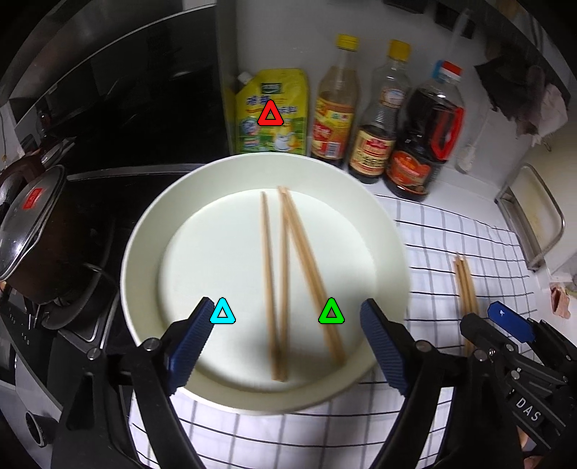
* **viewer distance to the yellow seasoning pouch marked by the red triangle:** 13.2 in.
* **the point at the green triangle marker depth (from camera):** 8.6 in.
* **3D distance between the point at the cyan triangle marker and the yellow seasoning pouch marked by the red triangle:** 12.7 in.
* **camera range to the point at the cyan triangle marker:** 8.5 in.
